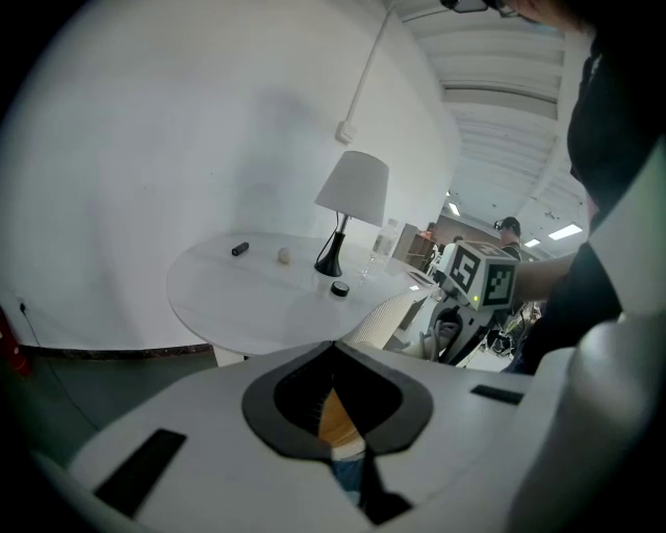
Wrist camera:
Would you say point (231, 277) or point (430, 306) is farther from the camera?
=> point (430, 306)
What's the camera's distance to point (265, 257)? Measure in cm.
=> 48.3
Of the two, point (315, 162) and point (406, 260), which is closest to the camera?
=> point (315, 162)
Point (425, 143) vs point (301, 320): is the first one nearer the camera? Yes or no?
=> no
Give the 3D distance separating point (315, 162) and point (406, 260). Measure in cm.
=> 142.0
